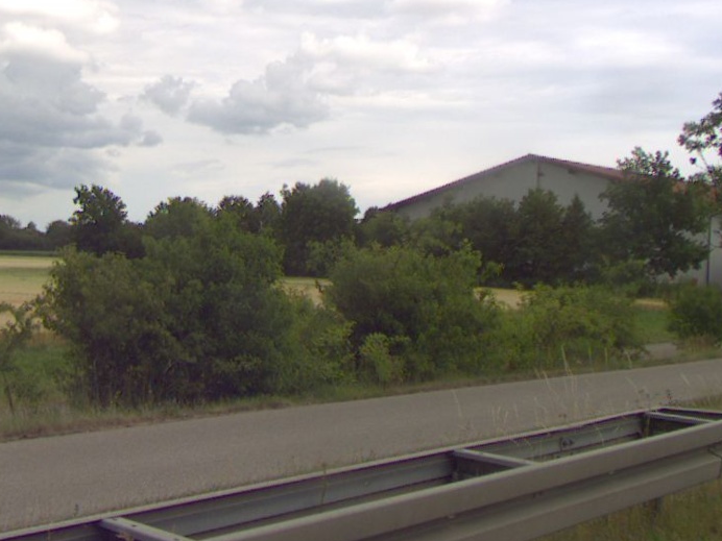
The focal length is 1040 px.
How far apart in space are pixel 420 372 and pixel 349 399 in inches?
142

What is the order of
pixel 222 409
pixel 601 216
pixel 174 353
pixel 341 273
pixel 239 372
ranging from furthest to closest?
pixel 601 216, pixel 341 273, pixel 239 372, pixel 174 353, pixel 222 409

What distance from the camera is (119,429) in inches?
371

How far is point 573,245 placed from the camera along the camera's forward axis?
71023mm

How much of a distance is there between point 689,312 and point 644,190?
4352 cm

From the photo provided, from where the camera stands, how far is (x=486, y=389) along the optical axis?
14.5 meters

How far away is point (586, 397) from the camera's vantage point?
13888 mm

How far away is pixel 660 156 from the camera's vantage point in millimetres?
70908

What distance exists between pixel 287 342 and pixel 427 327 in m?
3.59

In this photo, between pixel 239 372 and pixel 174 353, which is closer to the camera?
pixel 174 353

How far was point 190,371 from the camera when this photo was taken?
12.9 meters

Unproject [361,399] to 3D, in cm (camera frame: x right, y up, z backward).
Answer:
(-3, -148, -1259)

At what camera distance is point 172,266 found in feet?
42.0

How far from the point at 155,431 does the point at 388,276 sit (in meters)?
7.33

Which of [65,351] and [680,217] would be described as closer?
[65,351]

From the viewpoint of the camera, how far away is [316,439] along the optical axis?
9.53m

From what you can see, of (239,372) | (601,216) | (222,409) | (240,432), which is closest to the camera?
(240,432)

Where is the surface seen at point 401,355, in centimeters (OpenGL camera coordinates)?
(54, -123, -1611)

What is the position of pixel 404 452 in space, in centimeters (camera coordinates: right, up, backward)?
(33, -147, -900)

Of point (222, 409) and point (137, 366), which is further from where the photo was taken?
point (137, 366)

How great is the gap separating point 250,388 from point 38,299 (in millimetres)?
2911

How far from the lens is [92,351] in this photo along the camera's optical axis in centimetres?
1254

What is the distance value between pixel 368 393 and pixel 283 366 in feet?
4.29
